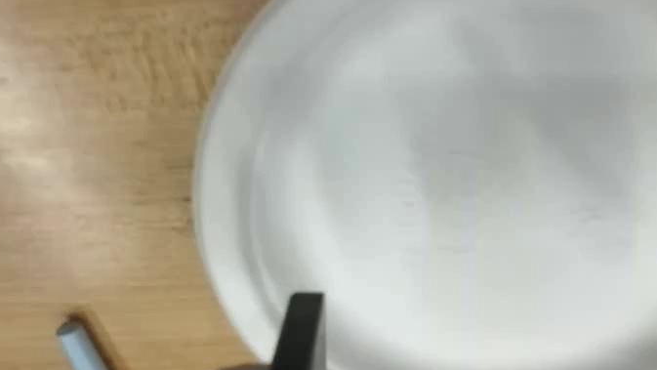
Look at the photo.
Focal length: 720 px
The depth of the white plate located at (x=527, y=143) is 17.3 centimeters.
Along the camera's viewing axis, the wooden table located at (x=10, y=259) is 21.6 centimeters out.
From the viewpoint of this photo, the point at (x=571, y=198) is 17.9 centimeters away.
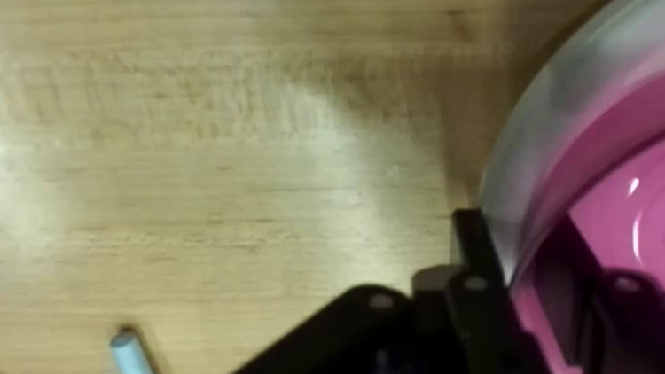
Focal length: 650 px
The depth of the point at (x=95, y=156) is 17.8 centimeters.
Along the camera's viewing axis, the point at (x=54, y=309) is 20.7 centimeters out.
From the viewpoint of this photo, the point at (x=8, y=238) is 19.3 centimeters away.
